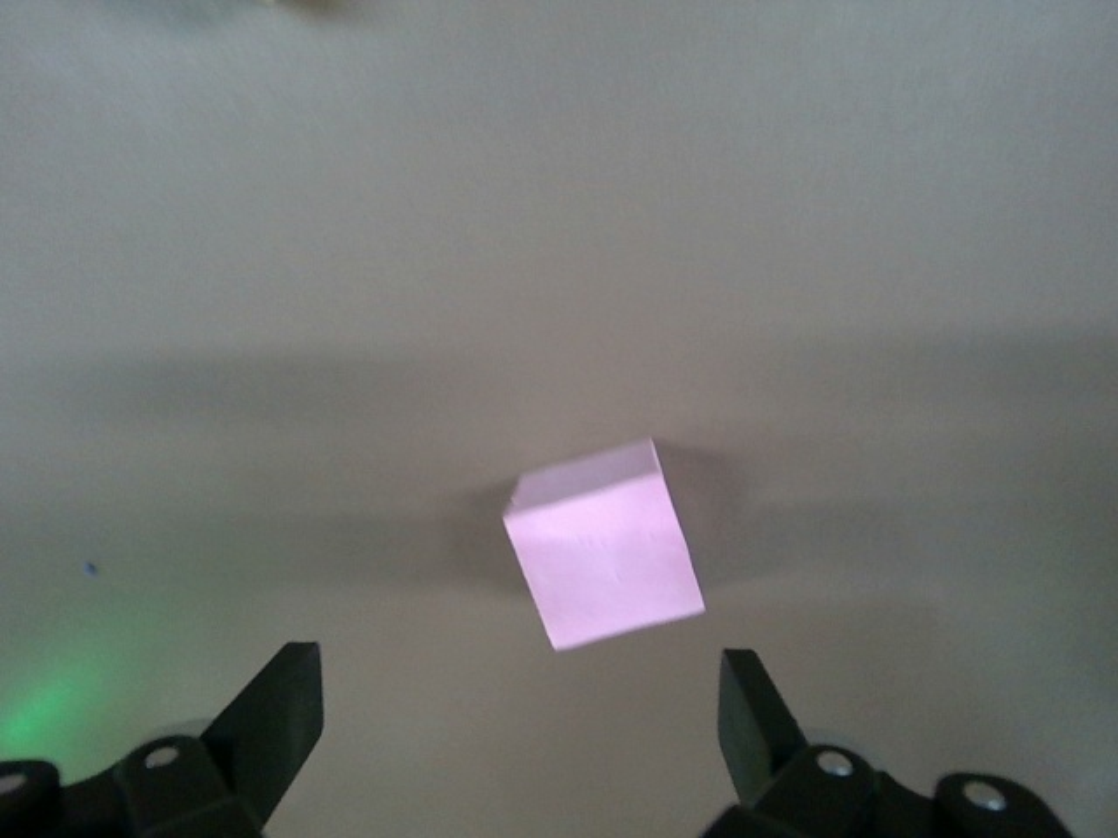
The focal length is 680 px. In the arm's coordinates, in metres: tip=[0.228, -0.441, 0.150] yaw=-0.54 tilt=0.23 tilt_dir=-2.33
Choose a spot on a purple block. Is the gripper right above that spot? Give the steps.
Purple block: at (591, 524)
Spot straight below the gripper: (550, 508)
Gap right in the image ≈ 0.017 m
Gap up in the image ≈ -0.006 m
Image right, in the arm's axes = (cos(yaw), sin(yaw)) = (cos(-0.54), sin(-0.54)) = (0.858, -0.514)
Image up, in the arm's axes = (-sin(yaw), cos(yaw)) = (0.514, 0.858)
Move = gap right * image right + gap up * image up = 0.017 * (0.858, -0.514) + (-0.006) * (0.514, 0.858) = (0.012, -0.014) m
Goal = tip + move = (0.228, -0.441) + (0.012, -0.014) = (0.240, -0.455) m
Distance to move = sqrt(0.012^2 + (-0.014)^2) = 0.018 m
Lined up (within 0.02 m)? 0.018 < 0.02, so yes
